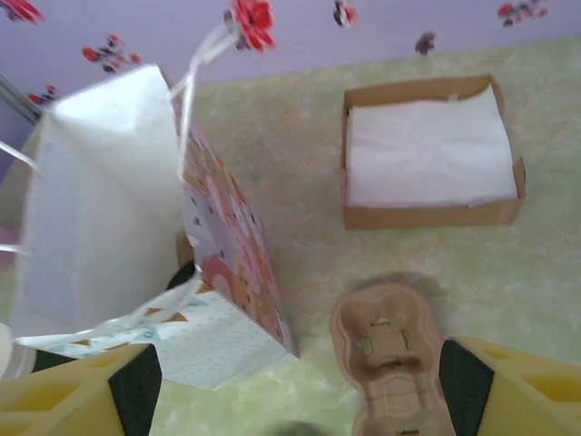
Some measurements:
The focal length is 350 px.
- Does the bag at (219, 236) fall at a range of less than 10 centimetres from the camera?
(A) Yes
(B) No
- (B) No
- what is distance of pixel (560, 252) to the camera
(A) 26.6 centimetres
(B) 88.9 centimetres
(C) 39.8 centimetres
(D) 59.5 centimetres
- (C) 39.8 centimetres
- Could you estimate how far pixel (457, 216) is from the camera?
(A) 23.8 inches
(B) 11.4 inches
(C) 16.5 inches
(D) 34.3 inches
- (C) 16.5 inches
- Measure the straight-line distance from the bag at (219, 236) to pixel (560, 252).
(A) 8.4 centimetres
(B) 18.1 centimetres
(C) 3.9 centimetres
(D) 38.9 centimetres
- (D) 38.9 centimetres
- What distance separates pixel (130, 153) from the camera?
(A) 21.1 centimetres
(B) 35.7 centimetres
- (B) 35.7 centimetres
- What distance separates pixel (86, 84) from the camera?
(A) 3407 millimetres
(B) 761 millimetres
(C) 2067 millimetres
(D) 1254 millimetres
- (B) 761 millimetres
